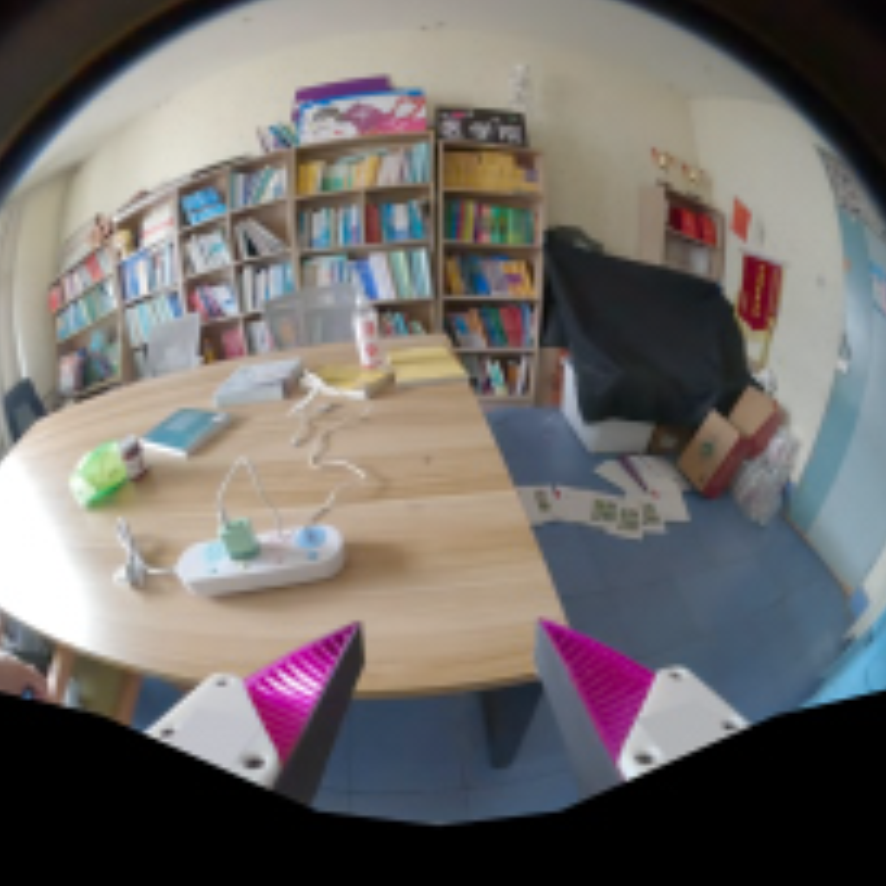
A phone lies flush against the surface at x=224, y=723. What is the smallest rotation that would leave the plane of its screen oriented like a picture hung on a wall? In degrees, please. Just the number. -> 56
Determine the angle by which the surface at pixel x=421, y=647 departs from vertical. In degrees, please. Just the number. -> 90
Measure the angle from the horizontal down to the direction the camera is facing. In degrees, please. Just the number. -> 31
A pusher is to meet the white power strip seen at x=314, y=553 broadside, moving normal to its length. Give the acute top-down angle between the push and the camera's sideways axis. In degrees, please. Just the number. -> 72
